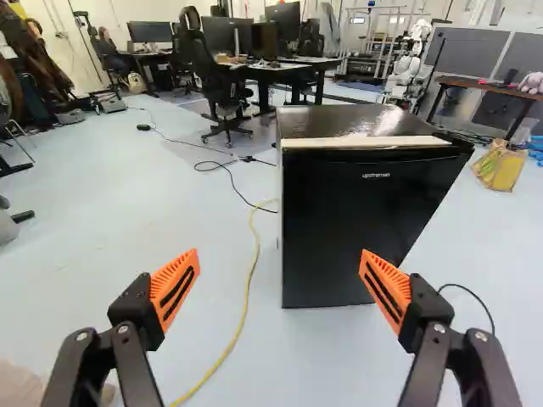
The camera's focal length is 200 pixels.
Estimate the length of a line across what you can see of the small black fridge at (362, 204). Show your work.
True span ≈ 45.7 cm
Endpoints: (281, 207), (439, 203)
Apparent span = sqrt((439 - 281)^2 + (207 - 203)^2) = 158 px
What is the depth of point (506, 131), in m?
2.467
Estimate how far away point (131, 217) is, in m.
1.468
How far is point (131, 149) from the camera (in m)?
2.387
